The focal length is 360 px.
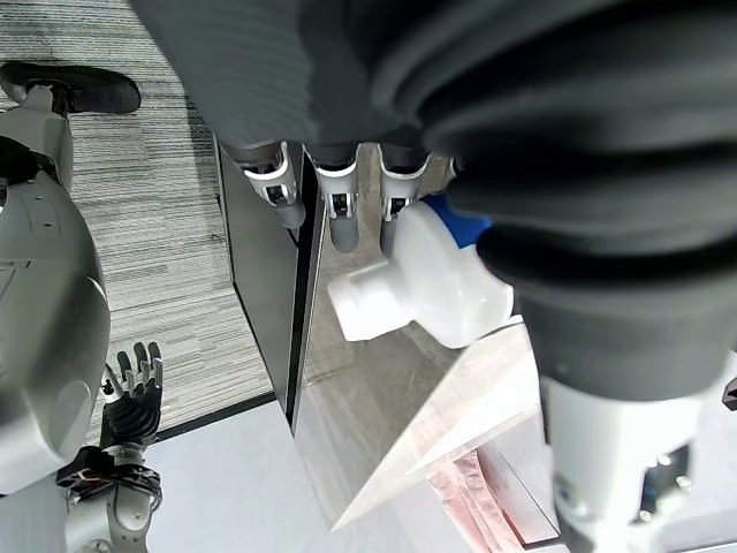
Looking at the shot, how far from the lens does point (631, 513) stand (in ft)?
0.261

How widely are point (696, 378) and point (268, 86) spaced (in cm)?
9.1

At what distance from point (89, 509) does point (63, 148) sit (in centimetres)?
41.9

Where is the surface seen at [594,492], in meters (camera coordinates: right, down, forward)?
(0.048, 0.041, 0.078)

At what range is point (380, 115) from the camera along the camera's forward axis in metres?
0.071

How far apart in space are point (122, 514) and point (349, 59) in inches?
19.90

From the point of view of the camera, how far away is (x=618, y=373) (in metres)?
0.058

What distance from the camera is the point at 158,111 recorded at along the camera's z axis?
66.5cm

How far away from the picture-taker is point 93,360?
28.5cm

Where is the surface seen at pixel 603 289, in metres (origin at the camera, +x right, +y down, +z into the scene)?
(0.033, -0.002, 0.051)

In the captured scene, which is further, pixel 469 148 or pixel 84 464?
pixel 84 464

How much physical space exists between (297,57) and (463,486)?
107.5 centimetres

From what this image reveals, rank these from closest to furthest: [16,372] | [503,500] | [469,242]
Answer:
[469,242] → [16,372] → [503,500]

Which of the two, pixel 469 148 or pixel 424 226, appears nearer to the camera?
pixel 469 148

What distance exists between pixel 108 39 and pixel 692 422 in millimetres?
808

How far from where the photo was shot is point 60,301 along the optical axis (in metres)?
0.276

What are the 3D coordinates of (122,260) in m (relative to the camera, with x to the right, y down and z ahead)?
(-0.598, -0.094, 0.851)

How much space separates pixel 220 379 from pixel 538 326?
156.7 centimetres

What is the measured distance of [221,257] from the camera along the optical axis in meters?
0.987

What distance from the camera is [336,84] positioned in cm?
6.6

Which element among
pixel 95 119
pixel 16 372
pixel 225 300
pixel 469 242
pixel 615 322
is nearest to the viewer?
pixel 615 322

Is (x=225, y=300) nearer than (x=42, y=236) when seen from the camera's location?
No

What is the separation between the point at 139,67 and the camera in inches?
23.63
